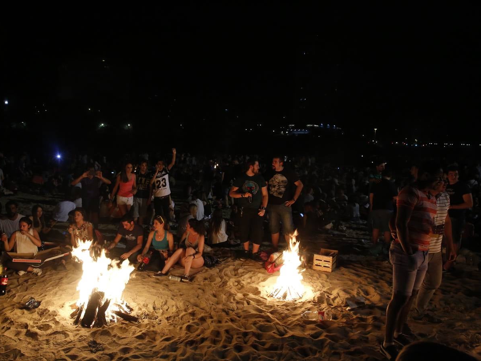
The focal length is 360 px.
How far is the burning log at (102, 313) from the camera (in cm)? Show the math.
Opposite edges: (106, 300), (99, 327)
Physical span ~ 37.3 cm
Span in pixels = sqrt((106 - 99)**2 + (327 - 300)**2) = 28 px
Depth = focal length * physical span / span in pixels = 360 * 37.3 / 28 = 479.6 cm
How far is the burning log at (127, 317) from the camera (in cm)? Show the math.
Opposite edges: (113, 312), (138, 321)
Physical span ~ 35.6 cm
Span in pixels = sqrt((138 - 113)**2 + (321 - 312)**2) = 27 px
Depth = focal length * physical span / span in pixels = 360 * 35.6 / 27 = 474.7 cm
